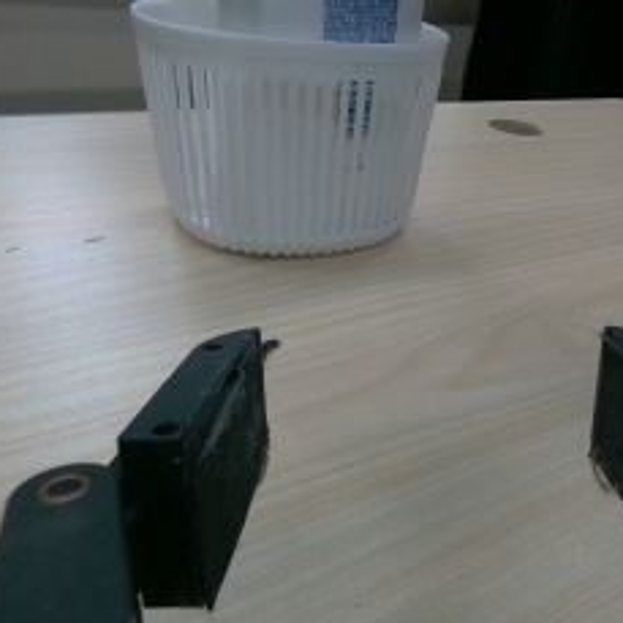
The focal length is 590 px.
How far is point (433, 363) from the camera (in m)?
0.223
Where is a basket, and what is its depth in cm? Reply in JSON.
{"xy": [287, 118], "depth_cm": 23.2}
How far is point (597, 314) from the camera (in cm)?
27.0
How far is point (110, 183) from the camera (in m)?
0.324
